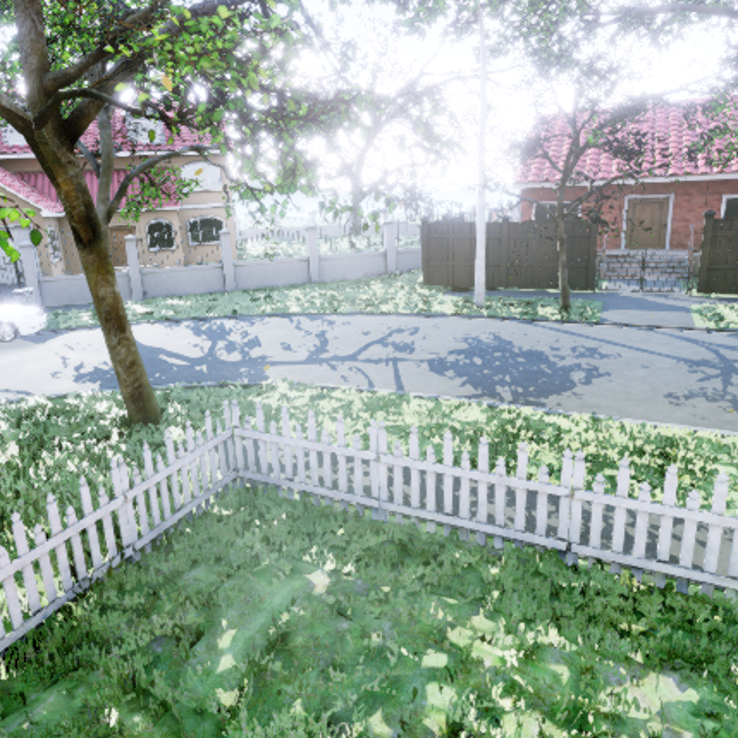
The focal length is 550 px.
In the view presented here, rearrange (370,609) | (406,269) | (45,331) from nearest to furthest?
1. (370,609)
2. (45,331)
3. (406,269)

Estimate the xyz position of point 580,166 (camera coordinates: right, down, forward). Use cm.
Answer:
(893, -867, 2335)

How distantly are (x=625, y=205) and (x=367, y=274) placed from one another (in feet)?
36.5

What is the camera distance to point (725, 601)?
197 inches

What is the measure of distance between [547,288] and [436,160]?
46.0ft

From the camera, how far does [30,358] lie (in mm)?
13994

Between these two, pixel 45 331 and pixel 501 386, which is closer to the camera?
pixel 501 386

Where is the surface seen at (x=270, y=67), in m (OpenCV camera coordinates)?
(-2.29, -7.01, 12.31)

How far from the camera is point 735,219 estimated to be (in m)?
17.0

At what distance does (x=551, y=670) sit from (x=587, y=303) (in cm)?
1509

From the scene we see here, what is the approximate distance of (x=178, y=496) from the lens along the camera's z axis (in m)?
6.20

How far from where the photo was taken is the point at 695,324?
15.1 meters

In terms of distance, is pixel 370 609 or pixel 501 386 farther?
pixel 501 386

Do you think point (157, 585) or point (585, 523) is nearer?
point (157, 585)

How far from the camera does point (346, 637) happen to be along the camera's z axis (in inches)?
181

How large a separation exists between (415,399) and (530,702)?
6.36m

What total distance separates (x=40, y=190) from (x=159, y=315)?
1481 centimetres

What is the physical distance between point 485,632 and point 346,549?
1.69 m

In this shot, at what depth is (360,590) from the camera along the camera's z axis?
518 cm

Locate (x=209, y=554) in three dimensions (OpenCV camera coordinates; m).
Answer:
(-1.63, 1.86, 5.61)

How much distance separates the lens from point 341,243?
39455 mm

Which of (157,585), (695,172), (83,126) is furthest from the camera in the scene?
(695,172)

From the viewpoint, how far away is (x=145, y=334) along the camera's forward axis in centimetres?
1617
